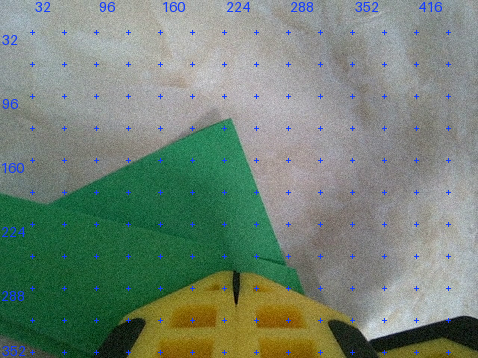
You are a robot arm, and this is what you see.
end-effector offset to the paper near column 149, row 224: Left 2.3 centimetres / up 2.8 centimetres / back 0.5 centimetres
